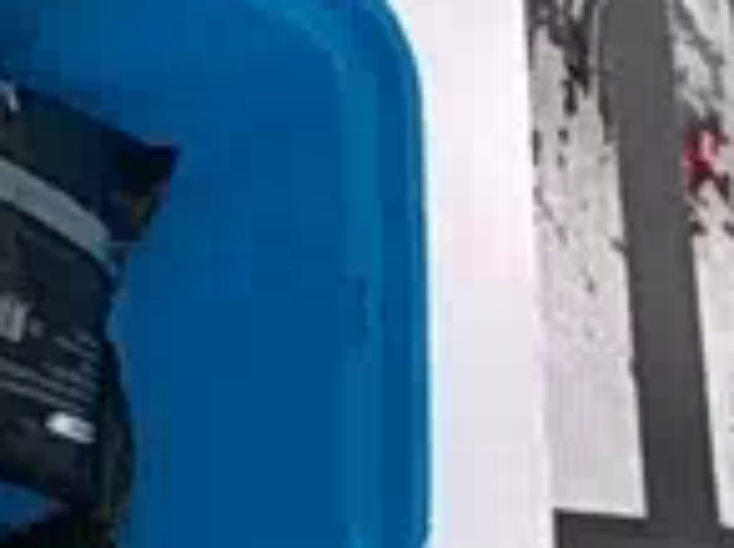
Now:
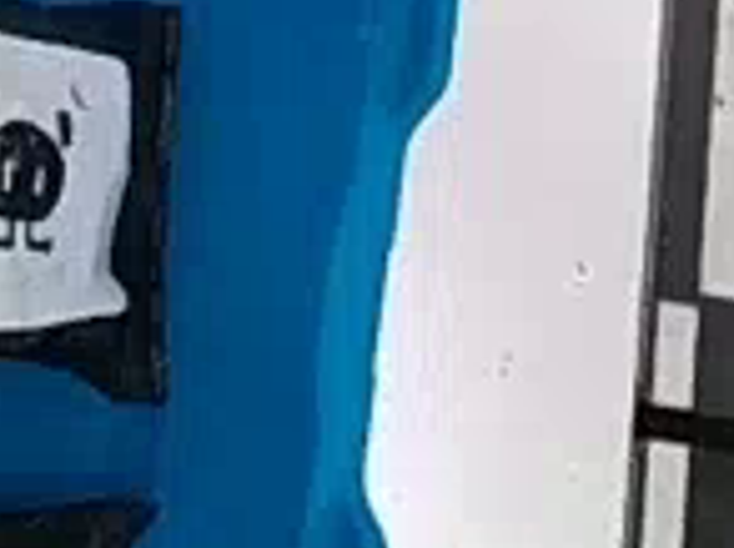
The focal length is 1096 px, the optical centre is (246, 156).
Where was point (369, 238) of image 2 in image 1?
out of view
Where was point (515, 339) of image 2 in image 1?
out of view
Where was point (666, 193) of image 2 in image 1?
hidden
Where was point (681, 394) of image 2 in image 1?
out of view
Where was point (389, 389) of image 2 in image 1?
out of view
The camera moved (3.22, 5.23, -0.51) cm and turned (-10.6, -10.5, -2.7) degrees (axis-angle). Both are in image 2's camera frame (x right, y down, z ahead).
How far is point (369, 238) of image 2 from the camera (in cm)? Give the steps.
In image 1: out of view, so can't triangulate
Depth by eye ≈ 21.8 cm
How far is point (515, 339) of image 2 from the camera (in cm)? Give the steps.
In image 1: out of view, so can't triangulate
Depth by eye ≈ 33.6 cm
